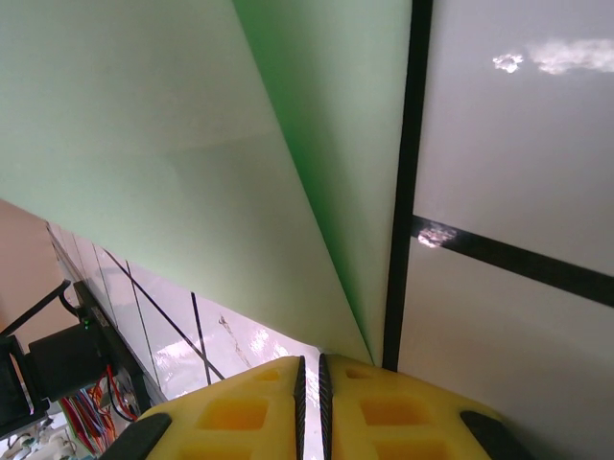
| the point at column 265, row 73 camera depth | 3.0 in |
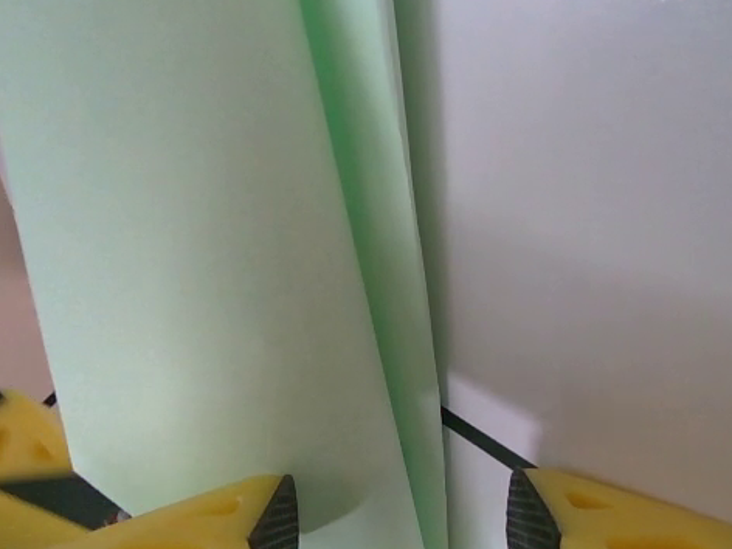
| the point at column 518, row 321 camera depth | 3.4 in |
